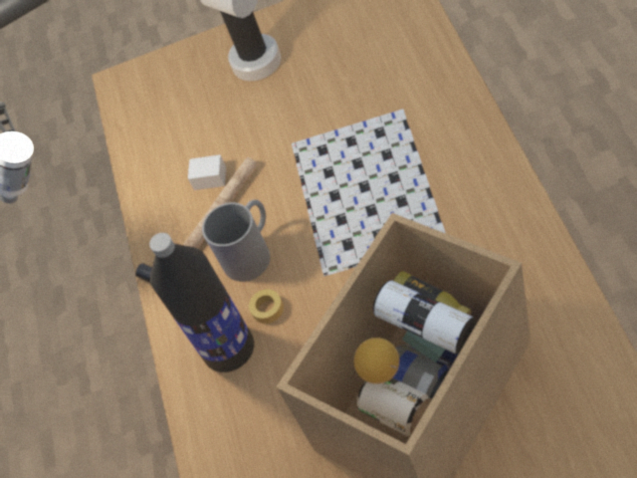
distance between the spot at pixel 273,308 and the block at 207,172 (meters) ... 0.31
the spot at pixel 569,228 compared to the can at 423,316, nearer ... can at 423,316
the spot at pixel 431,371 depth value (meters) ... 1.42
